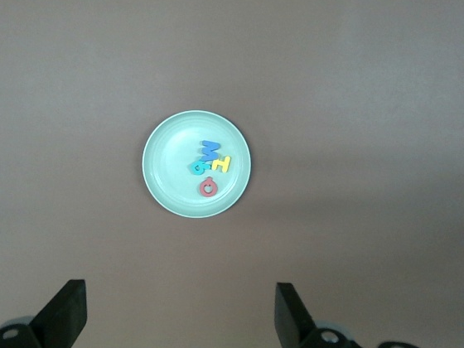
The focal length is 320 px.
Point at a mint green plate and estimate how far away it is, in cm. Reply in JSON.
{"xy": [174, 145], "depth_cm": 60.6}
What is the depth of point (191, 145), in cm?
60.6
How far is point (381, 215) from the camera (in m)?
0.63
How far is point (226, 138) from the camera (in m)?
0.60
